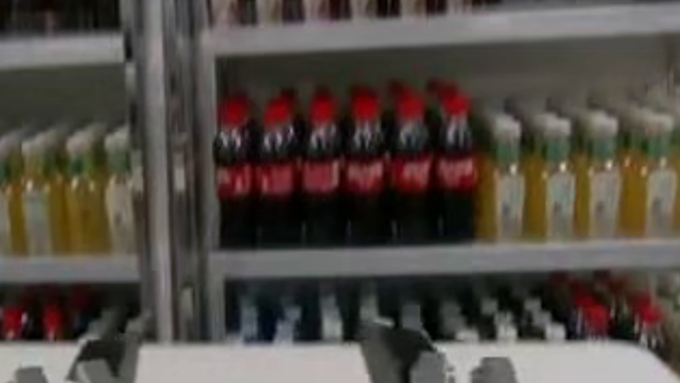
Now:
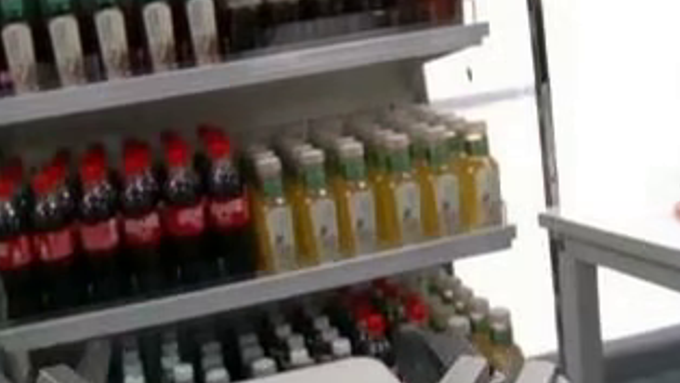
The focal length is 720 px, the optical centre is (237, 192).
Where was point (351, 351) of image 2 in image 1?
[565, 339]
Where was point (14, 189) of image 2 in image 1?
[243, 119]
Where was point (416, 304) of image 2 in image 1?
[647, 304]
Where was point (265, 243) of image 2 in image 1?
[490, 211]
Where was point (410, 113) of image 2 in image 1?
[673, 94]
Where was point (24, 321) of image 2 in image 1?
[236, 249]
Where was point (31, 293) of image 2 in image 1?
[246, 223]
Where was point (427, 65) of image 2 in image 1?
out of view
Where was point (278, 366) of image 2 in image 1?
[481, 340]
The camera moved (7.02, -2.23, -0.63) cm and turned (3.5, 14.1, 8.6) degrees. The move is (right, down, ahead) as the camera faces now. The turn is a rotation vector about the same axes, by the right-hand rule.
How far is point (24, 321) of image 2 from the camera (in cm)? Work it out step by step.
Same point in image 1: (236, 249)
Lens distortion: small
Without the rotation = (236, 249) rotated by (-3.5, -14.1, -8.6) degrees = (68, 309)
Parallax in x = 68 - 24 = 44 px
Pixels from centre = 68 - 237 = -169 px
Depth = (focal length * move right - pixels from centre * move ahead) / parallax = (720 * 7.02 - (-169) * (-0.63)) / 44 = (5054.4 - 106.47) / 44 = 4947.93 / 44 = 112.5 cm
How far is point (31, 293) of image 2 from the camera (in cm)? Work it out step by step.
Same point in image 1: (246, 223)
Lens distortion: small
Without the rotation = (246, 223) rotated by (-3.5, -14.1, -8.6) degrees = (74, 281)
Parallax in x = 74 - 31 = 43 px
Pixels from centre = 74 - 237 = -163 px
Depth = (focal length * move right - pixels from centre * move ahead) / parallax = (720 * 7.02 - (-163) * (-0.63)) / 43 = (5054.4 - 102.69) / 43 = 4951.71 / 43 = 115.2 cm
